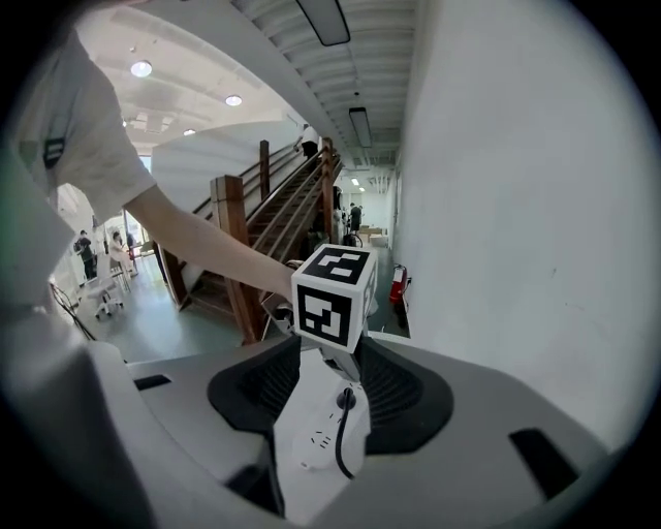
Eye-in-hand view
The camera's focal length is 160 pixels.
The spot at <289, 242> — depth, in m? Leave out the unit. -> 1.884
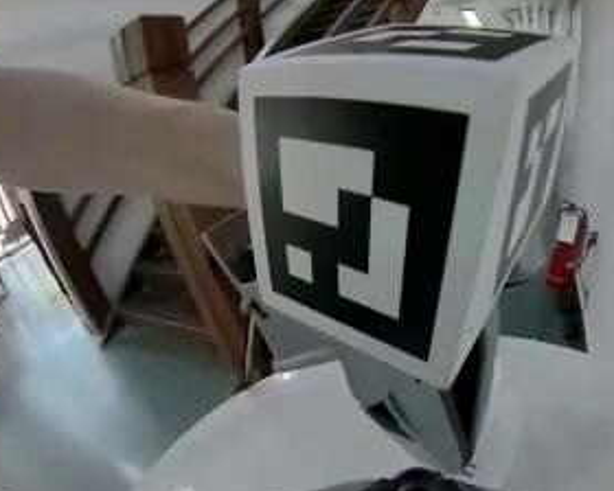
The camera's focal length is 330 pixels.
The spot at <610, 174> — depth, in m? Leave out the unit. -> 0.980
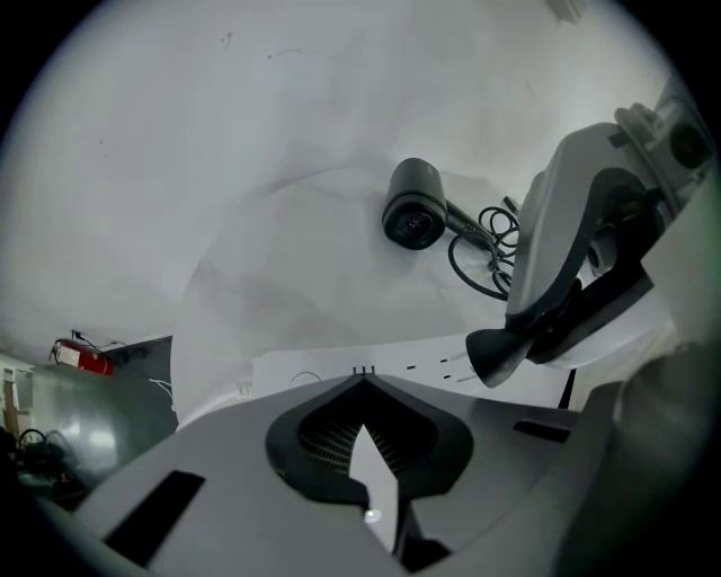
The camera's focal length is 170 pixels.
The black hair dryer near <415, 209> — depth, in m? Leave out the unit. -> 0.155
